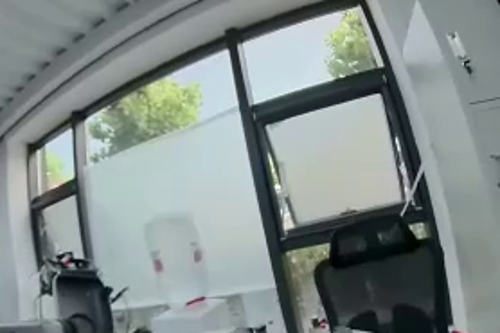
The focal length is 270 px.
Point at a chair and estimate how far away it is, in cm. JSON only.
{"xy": [383, 272], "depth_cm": 100.3}
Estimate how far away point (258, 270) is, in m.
1.716
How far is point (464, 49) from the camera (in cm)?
76.0
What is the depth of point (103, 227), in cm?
206.6
